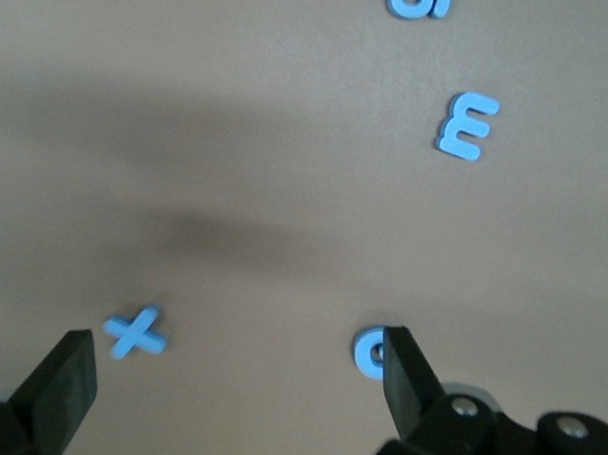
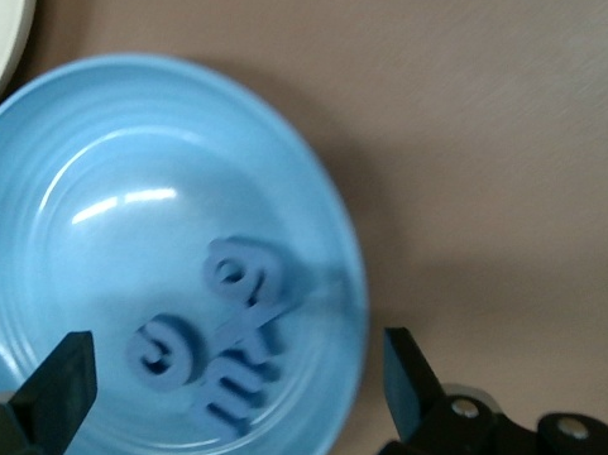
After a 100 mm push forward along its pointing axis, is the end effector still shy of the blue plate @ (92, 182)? No
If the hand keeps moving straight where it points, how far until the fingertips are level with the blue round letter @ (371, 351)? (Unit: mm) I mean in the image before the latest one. Roughly 129 mm
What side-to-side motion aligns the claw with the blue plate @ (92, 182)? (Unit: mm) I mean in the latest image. Left 72 mm
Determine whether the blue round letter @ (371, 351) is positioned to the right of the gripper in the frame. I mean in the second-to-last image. Yes
